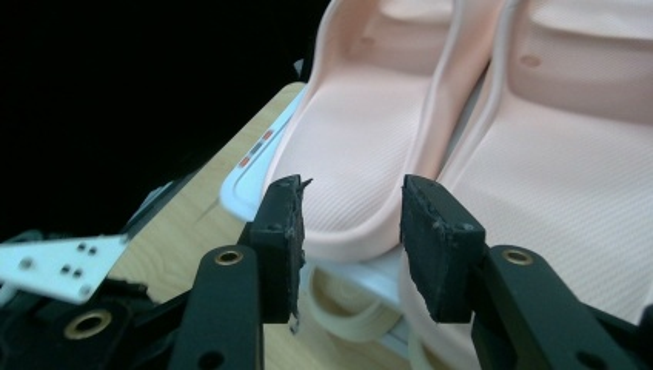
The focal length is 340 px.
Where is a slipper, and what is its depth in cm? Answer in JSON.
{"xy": [402, 50], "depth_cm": 23.2}
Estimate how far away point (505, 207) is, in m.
0.152
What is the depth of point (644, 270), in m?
0.124
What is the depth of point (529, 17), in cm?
18.9
